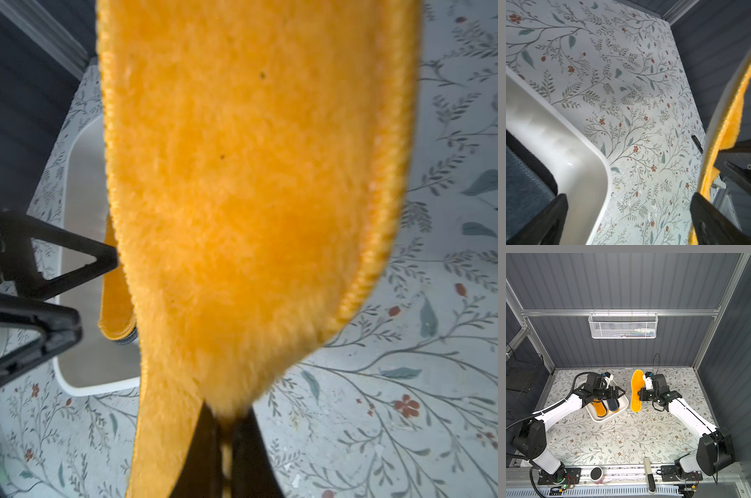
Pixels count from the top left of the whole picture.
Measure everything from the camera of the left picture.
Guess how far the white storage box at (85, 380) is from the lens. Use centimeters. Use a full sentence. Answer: The white storage box at (85, 380) is at a depth of 29.0 cm.
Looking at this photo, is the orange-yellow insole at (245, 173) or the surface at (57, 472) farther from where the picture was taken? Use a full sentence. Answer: Looking at the orange-yellow insole at (245, 173) and the surface at (57, 472), the one further back is the surface at (57, 472).
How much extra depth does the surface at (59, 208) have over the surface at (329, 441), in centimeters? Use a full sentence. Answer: The difference in camera distance, the surface at (59, 208) minus the surface at (329, 441), is 25.8 cm.
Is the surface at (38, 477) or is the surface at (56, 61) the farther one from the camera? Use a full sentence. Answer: Seen from the camera, of the surface at (38, 477) and the surface at (56, 61) the further one is the surface at (56, 61).
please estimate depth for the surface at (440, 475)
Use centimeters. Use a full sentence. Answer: The distance between the lens and the surface at (440, 475) is 21.4 cm.
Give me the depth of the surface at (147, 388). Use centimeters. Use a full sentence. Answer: The z-distance from the camera to the surface at (147, 388) is 9.5 cm.
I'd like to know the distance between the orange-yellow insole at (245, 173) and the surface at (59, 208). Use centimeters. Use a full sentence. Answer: The vector from the orange-yellow insole at (245, 173) to the surface at (59, 208) has a length of 57.1 cm.
